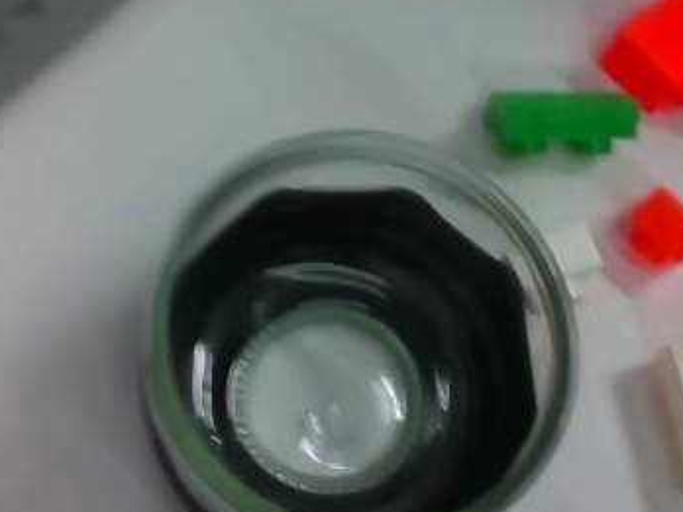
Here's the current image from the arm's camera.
which one closer to camera, point <156, 450> or point <579, 57>? point <156, 450>
Give me the range from the camera to point <579, 479>. Answer in mm. ~247 millimeters
Camera-to-point <316, 216> range? Answer in mm. ~226 millimeters
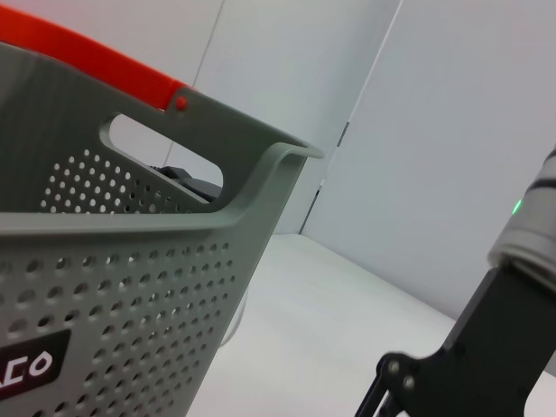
which one closer to camera, point <243, 23> or point <445, 13>? point <243, 23>
Give me the range from the camera to point <51, 354>. Answer in mm. ~185 millimeters
Camera-to-point <478, 180> range? Answer in mm. ~825 millimeters
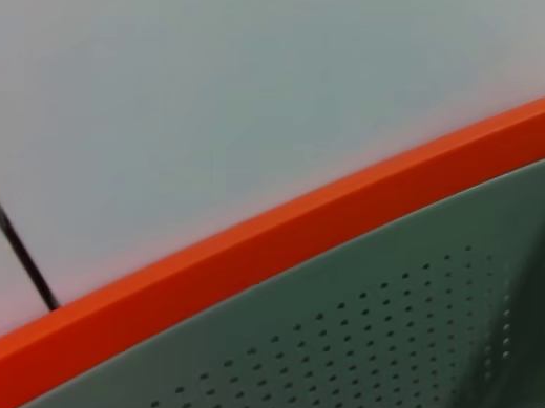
which one closer to camera, point <102, 214> or point <540, 177>? point <102, 214>
Give me the range from the camera to point <269, 44>. Answer in mm. ~198 millimeters
Camera-to-point <313, 168> range? Answer in mm. ~226 millimeters
